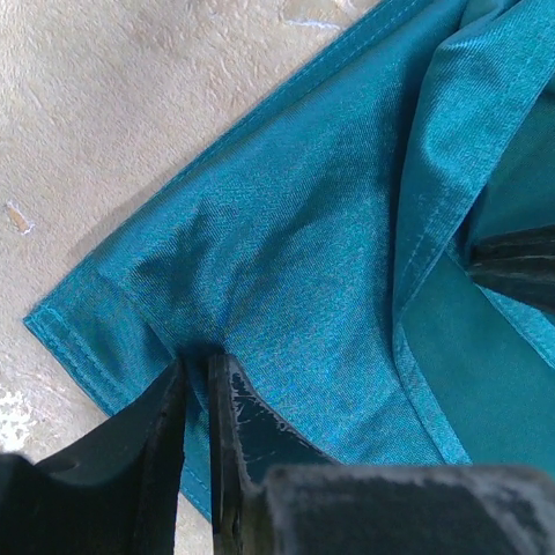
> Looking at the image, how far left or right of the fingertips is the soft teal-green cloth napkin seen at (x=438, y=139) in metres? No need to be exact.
Right: 0.06 m
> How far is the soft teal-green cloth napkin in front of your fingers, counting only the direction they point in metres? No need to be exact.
0.04 m
